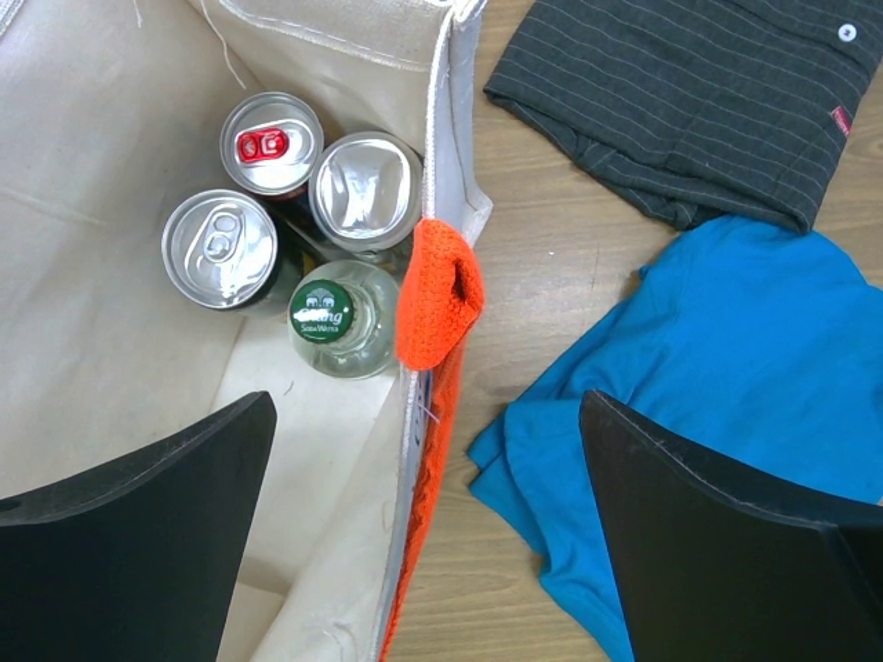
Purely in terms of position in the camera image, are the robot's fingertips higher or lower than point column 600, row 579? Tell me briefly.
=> In the camera image, the robot's fingertips appear higher than point column 600, row 579.
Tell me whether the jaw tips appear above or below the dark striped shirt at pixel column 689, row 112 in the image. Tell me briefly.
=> In the image, the jaw tips are below the dark striped shirt at pixel column 689, row 112.
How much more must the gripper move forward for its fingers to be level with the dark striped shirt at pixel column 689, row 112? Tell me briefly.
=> 0.281m ahead.
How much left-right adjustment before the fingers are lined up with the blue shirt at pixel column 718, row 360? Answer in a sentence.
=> I'd say 0.192m to the right.
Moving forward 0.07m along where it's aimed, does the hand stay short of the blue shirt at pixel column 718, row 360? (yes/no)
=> Yes
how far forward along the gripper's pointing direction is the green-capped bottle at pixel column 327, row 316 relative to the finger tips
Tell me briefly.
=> Looks like 0.070m.
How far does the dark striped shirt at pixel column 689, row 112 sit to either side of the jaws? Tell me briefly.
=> About 0.180m to the right, I think.
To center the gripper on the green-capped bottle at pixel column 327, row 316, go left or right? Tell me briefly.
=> Going by the photo, left.
